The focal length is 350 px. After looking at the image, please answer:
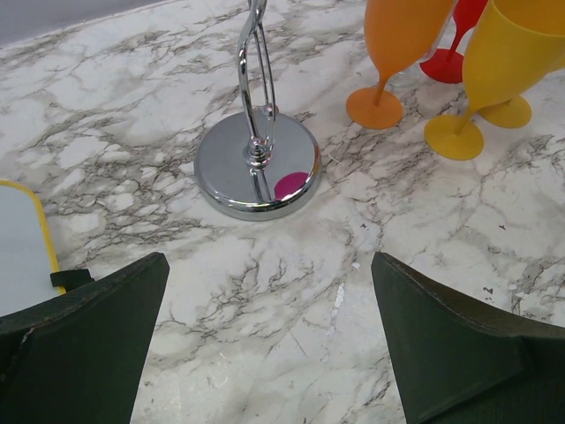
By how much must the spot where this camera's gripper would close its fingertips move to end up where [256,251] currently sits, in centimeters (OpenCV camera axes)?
(-2.3, 1.7, 20.9)

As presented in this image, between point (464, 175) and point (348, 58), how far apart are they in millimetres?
240

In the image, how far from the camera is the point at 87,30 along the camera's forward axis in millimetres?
531

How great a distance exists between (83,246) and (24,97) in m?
0.257

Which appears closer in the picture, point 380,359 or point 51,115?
point 380,359

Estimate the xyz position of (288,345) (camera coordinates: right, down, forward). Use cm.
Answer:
(0.3, 11.8, 31.5)

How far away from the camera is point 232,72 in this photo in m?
0.488

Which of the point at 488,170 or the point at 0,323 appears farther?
the point at 488,170

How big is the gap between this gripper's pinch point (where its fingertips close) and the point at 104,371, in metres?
0.073

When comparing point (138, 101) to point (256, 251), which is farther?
point (138, 101)

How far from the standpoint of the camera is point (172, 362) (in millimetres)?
306

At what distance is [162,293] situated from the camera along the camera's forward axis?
145mm

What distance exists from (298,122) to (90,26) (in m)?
0.389

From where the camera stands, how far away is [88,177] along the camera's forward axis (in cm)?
39.8

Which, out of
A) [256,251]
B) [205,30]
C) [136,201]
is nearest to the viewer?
[256,251]

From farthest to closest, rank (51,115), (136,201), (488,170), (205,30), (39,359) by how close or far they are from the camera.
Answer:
(205,30), (51,115), (488,170), (136,201), (39,359)

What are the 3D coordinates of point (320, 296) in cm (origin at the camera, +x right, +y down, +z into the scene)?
(3.5, 7.8, 33.7)

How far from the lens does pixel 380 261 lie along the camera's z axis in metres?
0.141

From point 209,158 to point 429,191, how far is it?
25.4cm

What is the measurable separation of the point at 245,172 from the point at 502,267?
0.944 feet

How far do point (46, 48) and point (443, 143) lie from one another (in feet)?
1.910

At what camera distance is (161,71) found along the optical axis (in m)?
0.488

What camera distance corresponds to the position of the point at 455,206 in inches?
15.30

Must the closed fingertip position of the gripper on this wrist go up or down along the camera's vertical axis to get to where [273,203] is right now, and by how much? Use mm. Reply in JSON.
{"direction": "up", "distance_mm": 32}

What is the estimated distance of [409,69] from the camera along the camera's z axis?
499 millimetres

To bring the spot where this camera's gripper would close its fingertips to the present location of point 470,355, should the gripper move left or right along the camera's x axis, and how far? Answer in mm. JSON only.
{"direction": "right", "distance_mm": 46}

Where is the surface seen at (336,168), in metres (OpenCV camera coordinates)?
(0.061, -0.057, 0.411)
